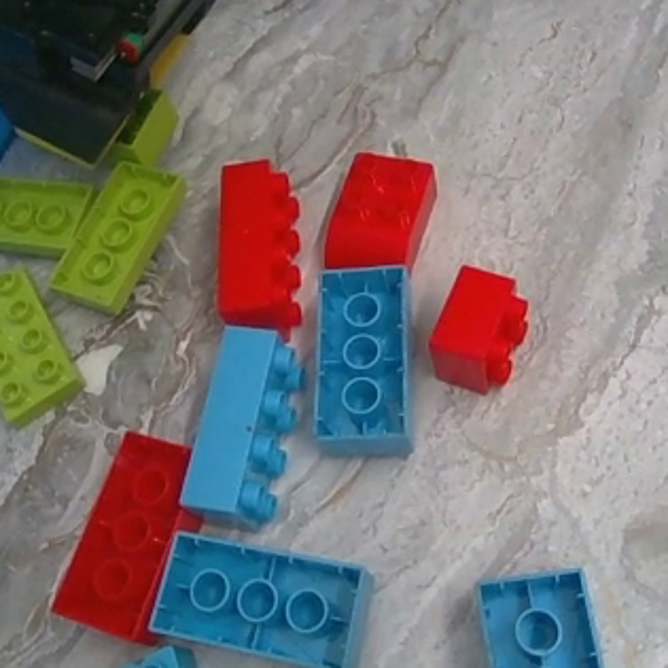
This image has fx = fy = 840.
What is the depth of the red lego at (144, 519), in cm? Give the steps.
True span ≈ 6.4 cm
Endpoints: (101, 629), (174, 443)
Span in pixels = √((174 − 101)² + (629 − 443)²) = 200 px
Distance = focal length × true span / span in pixels = 840 × 6.4 / 200 = 26.9 cm
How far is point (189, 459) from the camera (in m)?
0.28
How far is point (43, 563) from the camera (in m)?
0.30
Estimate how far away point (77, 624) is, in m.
0.29
